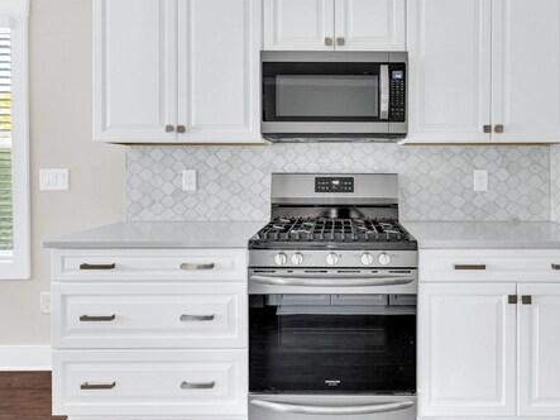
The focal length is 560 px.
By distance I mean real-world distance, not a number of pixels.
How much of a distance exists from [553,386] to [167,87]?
7.21 ft

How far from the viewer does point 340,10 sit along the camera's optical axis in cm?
265

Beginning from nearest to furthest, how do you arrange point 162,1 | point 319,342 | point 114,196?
point 319,342, point 162,1, point 114,196

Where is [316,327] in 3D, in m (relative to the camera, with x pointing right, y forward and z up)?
(0.15, 2.31, -0.49)

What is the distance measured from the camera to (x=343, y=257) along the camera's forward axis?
2301 mm

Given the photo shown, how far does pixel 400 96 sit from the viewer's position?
8.53 ft

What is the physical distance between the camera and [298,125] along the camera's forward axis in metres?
2.66

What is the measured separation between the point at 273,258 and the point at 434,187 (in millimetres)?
1149

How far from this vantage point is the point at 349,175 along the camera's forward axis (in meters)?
3.00

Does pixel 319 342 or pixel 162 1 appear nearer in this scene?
pixel 319 342

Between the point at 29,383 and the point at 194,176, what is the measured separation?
141 centimetres

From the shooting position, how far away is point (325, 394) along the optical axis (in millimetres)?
2318

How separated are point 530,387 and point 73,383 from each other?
1.94 metres

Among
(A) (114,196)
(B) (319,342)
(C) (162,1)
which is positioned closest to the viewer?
(B) (319,342)

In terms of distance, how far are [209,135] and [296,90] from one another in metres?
0.47

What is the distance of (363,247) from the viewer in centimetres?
230

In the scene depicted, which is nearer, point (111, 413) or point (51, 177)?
point (111, 413)

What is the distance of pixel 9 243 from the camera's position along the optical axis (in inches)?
131

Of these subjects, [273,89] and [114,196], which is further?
[114,196]

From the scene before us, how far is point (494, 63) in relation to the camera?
2588 millimetres

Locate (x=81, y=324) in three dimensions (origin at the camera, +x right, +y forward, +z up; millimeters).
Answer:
(-838, 2441, -487)

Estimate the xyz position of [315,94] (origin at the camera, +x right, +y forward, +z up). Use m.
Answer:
(0.17, 2.66, 0.55)

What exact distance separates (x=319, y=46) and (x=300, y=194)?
2.56 feet
